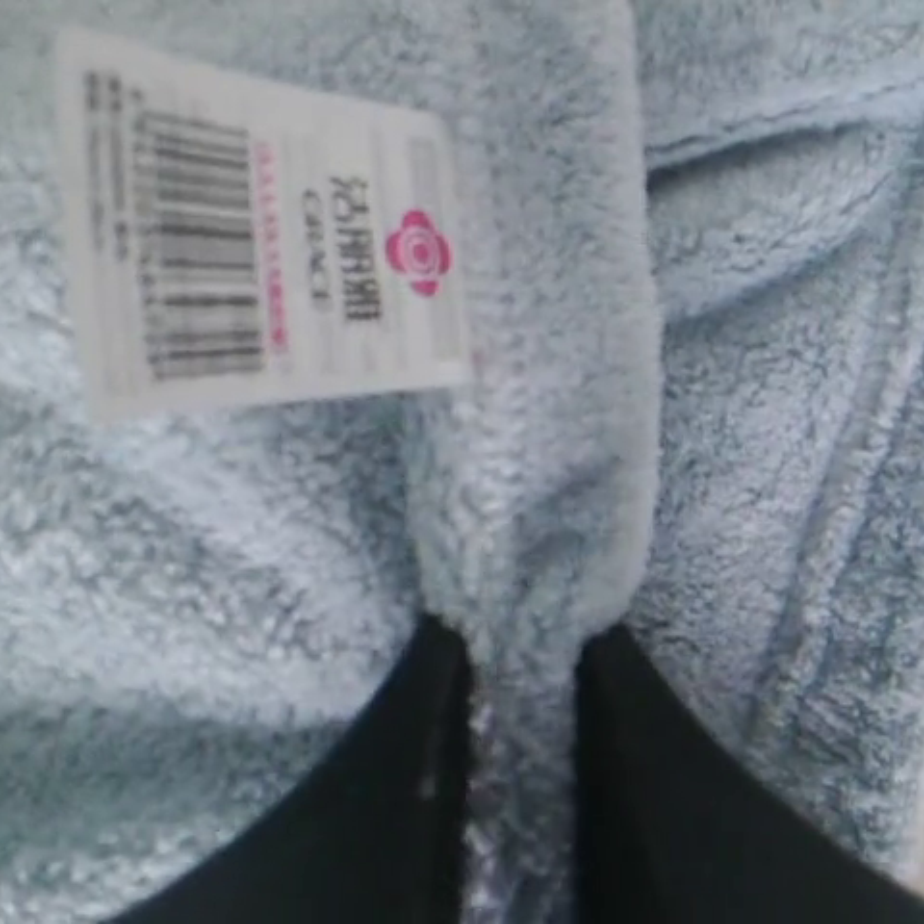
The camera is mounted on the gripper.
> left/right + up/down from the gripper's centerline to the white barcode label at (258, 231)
Left by 2.7 cm, up by 5.6 cm.
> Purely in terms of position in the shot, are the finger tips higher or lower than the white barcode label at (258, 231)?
Lower.
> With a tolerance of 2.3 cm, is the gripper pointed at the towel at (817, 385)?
No.
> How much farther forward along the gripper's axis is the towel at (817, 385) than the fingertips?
1.6 cm.
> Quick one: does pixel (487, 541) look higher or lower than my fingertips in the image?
Higher.
